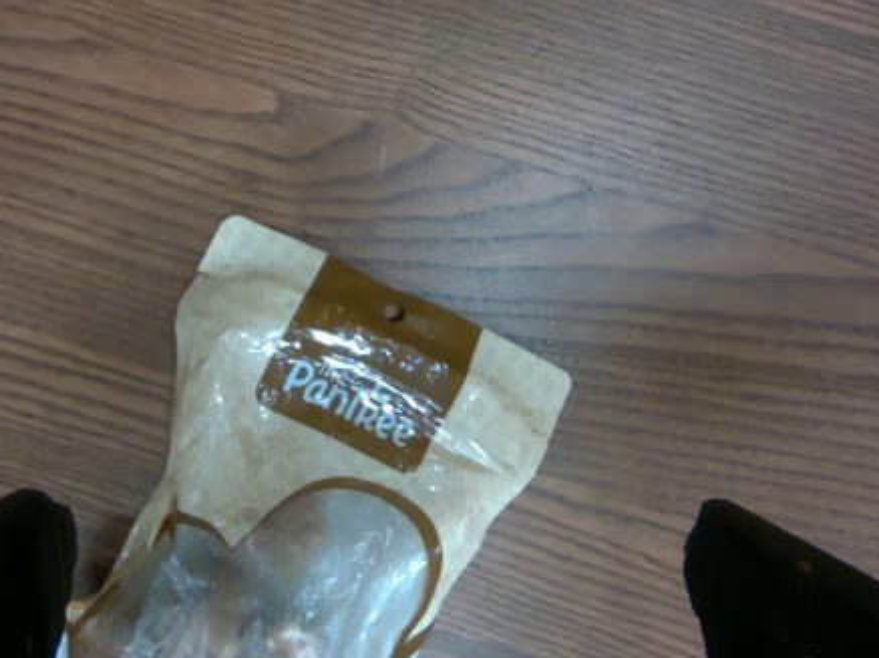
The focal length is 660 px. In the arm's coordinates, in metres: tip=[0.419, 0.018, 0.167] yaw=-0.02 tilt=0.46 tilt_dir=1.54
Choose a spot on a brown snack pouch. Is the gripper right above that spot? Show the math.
Brown snack pouch: pixel (367, 413)
Going straight down, the gripper lands at: (368, 389)
Offset right in the image ≈ -0.001 m
Offset up in the image ≈ -0.010 m
Image right, in the arm's axes = (cos(yaw), sin(yaw)) = (cos(-0.02), sin(-0.02)) = (1.000, -0.020)
Image up, in the arm's axes = (-sin(yaw), cos(yaw)) = (0.020, 1.000)
Move = offset right * image right + offset up * image up = -0.001 * (1.000, -0.020) + (-0.010) * (0.020, 1.000) = (-0.001, -0.010) m
Target = tip + move = (0.419, 0.018) + (-0.001, -0.010) = (0.418, 0.008) m
Length of the move = sqrt((-0.001)^2 + (-0.010)^2) = 0.010 m
Lined up (within 0.02 m)? 0.010 < 0.02, so yes
